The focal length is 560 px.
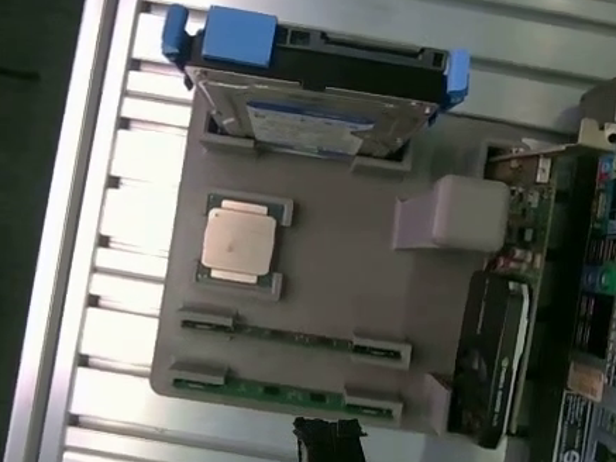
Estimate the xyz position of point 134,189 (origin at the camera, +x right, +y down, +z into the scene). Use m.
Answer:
(-0.116, -0.028, 0.369)

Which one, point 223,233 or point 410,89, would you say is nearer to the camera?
point 410,89

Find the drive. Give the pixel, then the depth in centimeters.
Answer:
(317, 102), 23.1 centimeters

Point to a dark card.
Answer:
(492, 355)

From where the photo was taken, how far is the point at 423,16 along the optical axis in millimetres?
377

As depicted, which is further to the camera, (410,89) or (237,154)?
(237,154)

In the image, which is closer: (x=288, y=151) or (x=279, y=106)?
(x=279, y=106)

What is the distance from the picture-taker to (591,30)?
1.259 feet

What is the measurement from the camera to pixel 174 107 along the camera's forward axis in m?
0.37

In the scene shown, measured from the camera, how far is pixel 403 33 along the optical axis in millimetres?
376

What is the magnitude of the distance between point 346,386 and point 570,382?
140mm

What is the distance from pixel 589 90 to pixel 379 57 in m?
0.23

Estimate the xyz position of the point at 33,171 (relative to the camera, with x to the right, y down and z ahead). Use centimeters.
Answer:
(-60.8, -13.3, 121.5)

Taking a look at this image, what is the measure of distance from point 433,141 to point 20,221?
43.59 inches

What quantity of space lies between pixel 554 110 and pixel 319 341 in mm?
221

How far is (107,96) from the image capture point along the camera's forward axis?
1.208 ft

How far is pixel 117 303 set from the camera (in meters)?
0.37

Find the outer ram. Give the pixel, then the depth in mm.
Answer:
(275,390), 347 mm

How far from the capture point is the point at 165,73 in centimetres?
37.2

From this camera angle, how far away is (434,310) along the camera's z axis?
0.36m

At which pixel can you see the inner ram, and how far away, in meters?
[291,337], 0.354 meters

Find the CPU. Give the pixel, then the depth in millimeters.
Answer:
(240, 240), 346 millimeters
